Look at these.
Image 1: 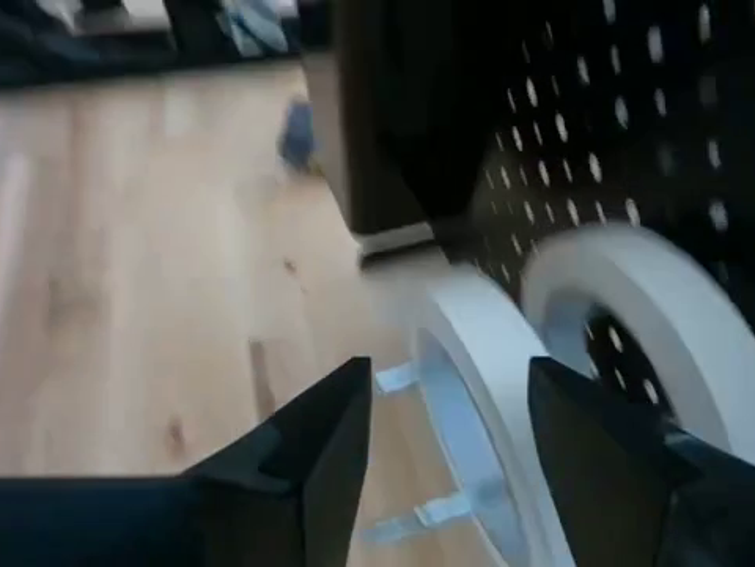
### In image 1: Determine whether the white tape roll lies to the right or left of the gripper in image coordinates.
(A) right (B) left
A

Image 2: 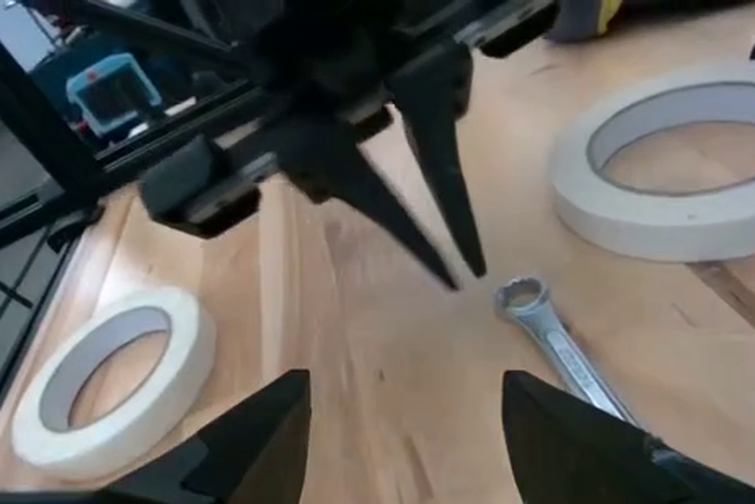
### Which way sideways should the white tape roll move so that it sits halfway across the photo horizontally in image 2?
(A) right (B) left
A

